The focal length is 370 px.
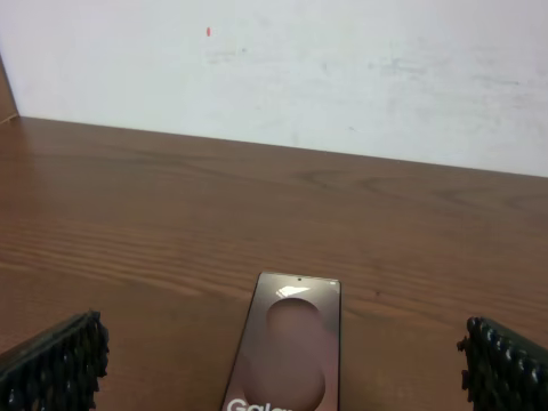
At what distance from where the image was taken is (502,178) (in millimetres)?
565

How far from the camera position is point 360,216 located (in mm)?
448

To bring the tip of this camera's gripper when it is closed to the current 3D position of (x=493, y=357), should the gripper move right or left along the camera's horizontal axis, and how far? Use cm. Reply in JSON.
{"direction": "right", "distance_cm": 4.7}

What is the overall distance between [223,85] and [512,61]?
41.8 centimetres

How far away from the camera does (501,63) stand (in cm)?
50.1

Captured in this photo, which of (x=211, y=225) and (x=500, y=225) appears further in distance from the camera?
(x=500, y=225)

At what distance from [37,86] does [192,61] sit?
0.897ft

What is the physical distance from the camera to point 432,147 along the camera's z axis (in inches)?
22.48

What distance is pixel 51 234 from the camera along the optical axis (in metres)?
0.39

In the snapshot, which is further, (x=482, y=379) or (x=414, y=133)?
(x=414, y=133)

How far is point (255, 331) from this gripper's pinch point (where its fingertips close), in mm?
214

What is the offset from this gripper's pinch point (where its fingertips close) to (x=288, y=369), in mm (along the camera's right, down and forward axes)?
(7, 86, 175)

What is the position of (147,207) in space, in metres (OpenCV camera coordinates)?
(-0.147, 0.002, 0.442)

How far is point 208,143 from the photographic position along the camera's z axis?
1.989 ft

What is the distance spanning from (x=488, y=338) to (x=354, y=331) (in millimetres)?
229

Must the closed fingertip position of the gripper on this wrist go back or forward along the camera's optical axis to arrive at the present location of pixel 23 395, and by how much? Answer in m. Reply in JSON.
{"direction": "back", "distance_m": 0.025}

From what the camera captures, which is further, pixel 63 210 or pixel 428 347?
pixel 63 210

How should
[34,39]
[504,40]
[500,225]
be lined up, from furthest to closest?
1. [34,39]
2. [504,40]
3. [500,225]

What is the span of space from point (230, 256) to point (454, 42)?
421 mm

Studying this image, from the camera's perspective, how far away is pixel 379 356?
11.10 inches

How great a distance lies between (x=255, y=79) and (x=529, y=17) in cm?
38.4

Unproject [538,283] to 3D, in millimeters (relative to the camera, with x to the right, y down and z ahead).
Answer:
(268, 79, 360)

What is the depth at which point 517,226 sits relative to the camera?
0.45 m

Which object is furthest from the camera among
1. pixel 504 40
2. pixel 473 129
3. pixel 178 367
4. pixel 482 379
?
pixel 473 129

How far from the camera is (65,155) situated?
54.3 centimetres

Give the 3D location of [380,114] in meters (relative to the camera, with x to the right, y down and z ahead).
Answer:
(0.162, -0.138, 0.557)

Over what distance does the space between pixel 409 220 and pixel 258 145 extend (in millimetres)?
276
